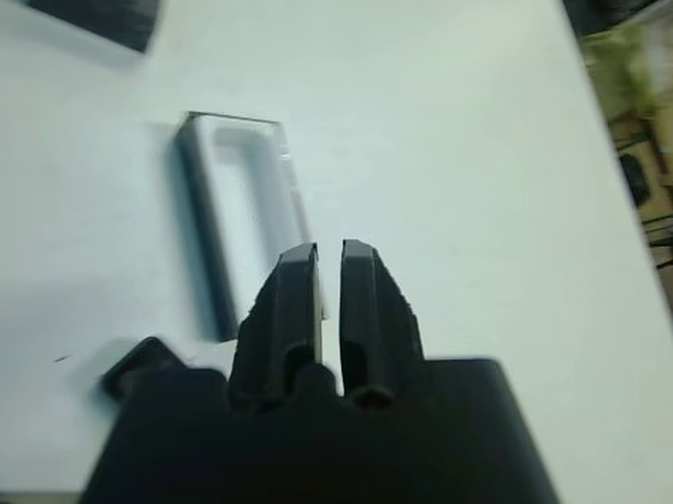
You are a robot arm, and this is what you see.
Of point column 551, row 312 and point column 646, row 395, which has the smaller depth?
1. point column 551, row 312
2. point column 646, row 395

1. point column 551, row 312

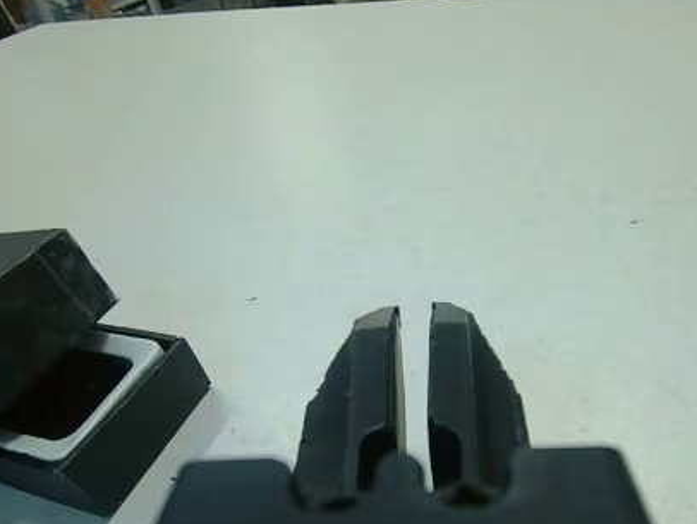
Of point column 617, row 409 and point column 148, row 359, which has the smaller depth?
1. point column 617, row 409
2. point column 148, row 359

1. point column 617, row 409

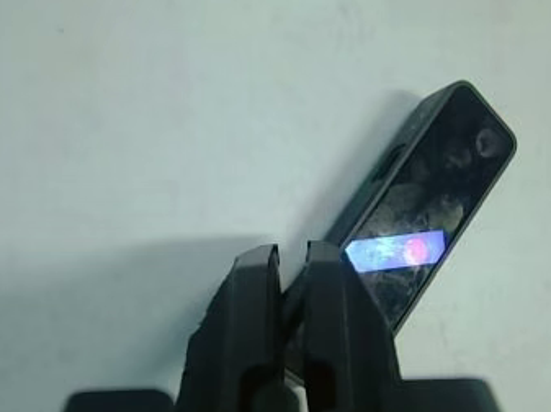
Of point column 455, row 77 and point column 28, row 378, which has the smaller depth?
1. point column 28, row 378
2. point column 455, row 77

1. point column 28, row 378

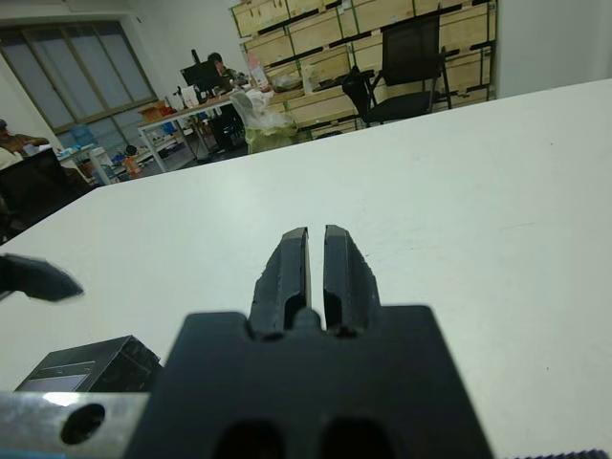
Of point column 52, row 98 and point column 519, row 397, which has the smaller depth?
1. point column 52, row 98
2. point column 519, row 397

2. point column 519, row 397

